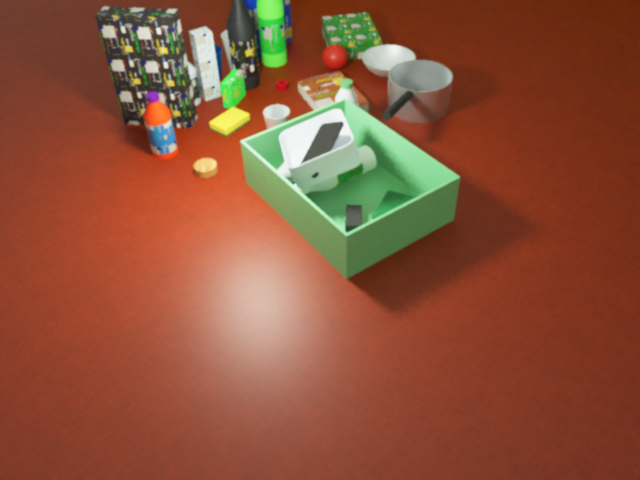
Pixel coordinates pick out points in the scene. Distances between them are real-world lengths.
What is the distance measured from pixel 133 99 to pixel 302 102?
0.46m

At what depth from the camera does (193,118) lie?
1748mm

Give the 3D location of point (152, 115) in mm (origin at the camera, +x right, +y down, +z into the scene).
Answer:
(-403, -300, 1563)

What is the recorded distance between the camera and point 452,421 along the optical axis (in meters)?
1.08

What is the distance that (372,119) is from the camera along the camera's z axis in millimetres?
1536

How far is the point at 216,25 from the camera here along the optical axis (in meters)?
2.20

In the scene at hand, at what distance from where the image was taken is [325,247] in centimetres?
134.4

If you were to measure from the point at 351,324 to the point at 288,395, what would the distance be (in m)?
0.19

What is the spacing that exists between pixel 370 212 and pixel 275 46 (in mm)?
735

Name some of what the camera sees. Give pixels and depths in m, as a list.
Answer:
- bowl (385,58): 1.968 m
- sponge (229,122): 1.714 m

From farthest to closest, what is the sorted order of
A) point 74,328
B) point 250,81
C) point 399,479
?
point 250,81 > point 74,328 > point 399,479

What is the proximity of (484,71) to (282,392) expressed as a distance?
1229 mm

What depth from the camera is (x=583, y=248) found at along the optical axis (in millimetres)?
1369

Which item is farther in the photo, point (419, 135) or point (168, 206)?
point (419, 135)

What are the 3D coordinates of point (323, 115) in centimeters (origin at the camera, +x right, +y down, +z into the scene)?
(0.8, -28.8, 150.3)

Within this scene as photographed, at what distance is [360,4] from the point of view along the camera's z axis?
90.03 inches

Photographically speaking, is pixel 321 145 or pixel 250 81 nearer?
pixel 321 145

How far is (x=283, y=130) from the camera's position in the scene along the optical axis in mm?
1536
